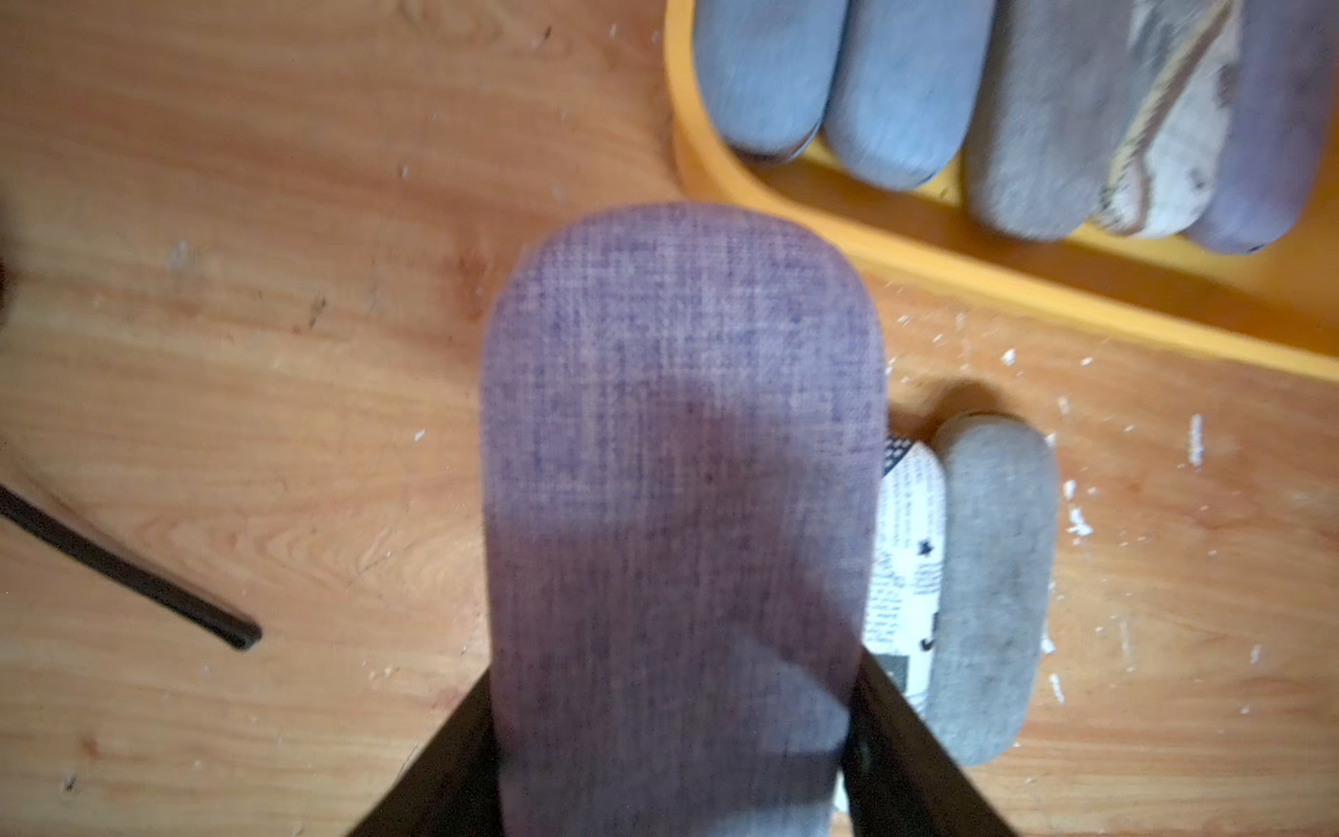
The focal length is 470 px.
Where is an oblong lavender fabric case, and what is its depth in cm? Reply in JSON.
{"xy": [685, 413], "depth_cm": 6.4}
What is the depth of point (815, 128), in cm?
19.7
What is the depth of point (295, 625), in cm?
19.3
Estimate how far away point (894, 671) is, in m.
0.20
